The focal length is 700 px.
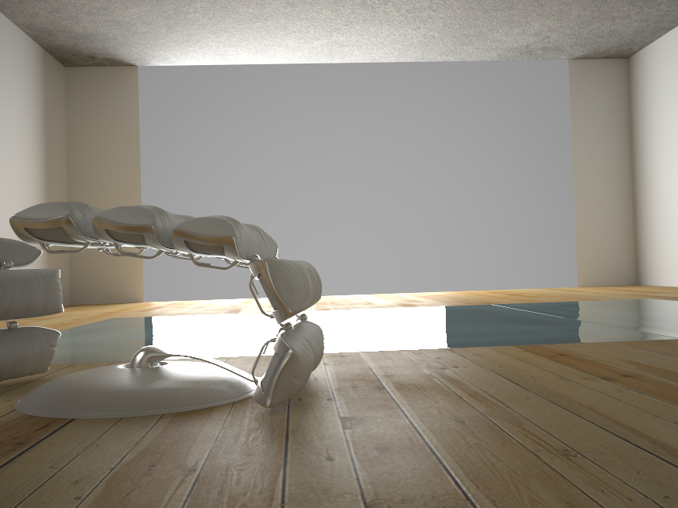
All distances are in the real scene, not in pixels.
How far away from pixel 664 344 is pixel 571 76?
5.92m

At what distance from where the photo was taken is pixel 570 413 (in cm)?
127

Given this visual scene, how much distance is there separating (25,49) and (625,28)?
18.0 feet

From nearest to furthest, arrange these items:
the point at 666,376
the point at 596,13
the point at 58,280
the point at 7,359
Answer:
the point at 666,376
the point at 7,359
the point at 58,280
the point at 596,13

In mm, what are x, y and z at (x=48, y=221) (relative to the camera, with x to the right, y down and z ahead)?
(-567, -63, 1377)

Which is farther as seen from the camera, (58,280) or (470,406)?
(58,280)

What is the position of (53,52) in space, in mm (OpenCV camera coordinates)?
(-2746, -1939, 6796)

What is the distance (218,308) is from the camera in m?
5.51

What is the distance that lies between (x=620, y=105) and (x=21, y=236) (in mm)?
7320

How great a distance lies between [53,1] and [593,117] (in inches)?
212

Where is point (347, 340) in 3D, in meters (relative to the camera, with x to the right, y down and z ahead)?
(0.03, 0.33, 2.68)

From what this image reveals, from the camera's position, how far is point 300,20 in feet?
20.1

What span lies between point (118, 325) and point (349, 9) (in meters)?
3.39

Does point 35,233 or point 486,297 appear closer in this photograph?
point 35,233

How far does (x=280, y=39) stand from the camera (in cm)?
660

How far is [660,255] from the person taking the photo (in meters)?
7.01

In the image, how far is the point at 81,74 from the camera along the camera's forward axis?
7.28 m

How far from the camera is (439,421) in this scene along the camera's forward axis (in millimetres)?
1238

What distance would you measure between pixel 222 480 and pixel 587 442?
54cm

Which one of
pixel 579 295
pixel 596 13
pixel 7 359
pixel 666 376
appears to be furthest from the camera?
pixel 596 13

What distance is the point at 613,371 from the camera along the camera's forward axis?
173cm

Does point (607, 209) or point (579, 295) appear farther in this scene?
point (607, 209)

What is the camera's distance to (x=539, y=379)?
1657 millimetres
